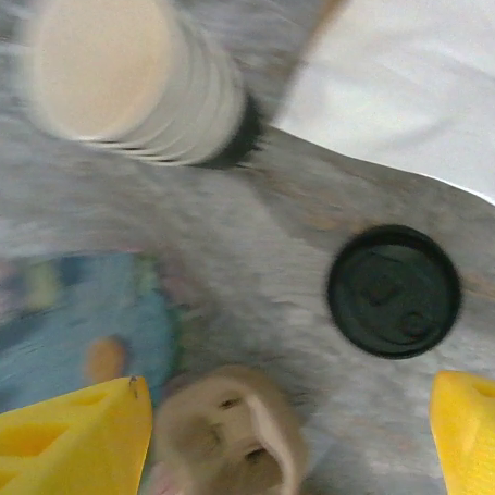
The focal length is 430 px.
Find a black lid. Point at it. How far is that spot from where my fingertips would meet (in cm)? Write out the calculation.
Where the fingertips would meet: at (290, 395), depth ≈ 9.3 cm
Black lid: at (394, 285), depth ≈ 27.0 cm
Ahead = object depth - fingertip depth = 27.0 - 9.3 = 17.7 cm
Right of the fingertips ≈ 6.8 cm
Down from the fingertips ≈ -0.3 cm
Distance = √(ahead² + right² + down²) = √(17.7² + 6.8² + (-0.3)²) = 19.0 cm
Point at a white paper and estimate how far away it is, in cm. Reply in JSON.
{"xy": [481, 82], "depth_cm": 27.9}
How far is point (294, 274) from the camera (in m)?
0.359
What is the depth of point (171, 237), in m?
0.395
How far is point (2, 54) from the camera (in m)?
0.461
